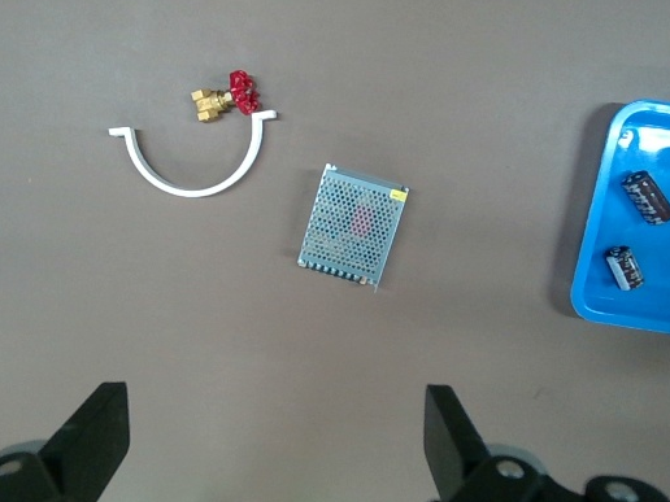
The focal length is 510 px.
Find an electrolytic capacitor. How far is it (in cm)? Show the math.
Position in the image: (643, 190)
Edges: (631, 173), (664, 222)
Apparent size = sqrt((664 - 631)^2 + (222 - 173)^2) = 59 px
Physical size: about 6.6 cm
Distance from the camera = focal length * physical size / apparent size = 510 * 6.6 / 59 = 57.1 cm
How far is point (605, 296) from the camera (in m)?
0.623
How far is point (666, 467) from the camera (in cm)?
65.5
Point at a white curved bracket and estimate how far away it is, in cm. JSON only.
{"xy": [261, 116], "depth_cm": 58.2}
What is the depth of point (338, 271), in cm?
60.3
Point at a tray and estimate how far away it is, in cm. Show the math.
Position in the image: (665, 139)
Edges: (645, 101), (645, 328)
Apparent size = 328 - 101 = 227 px
Physical size: about 26.8 cm
Distance from the camera = focal length * physical size / apparent size = 510 * 26.8 / 227 = 60.2 cm
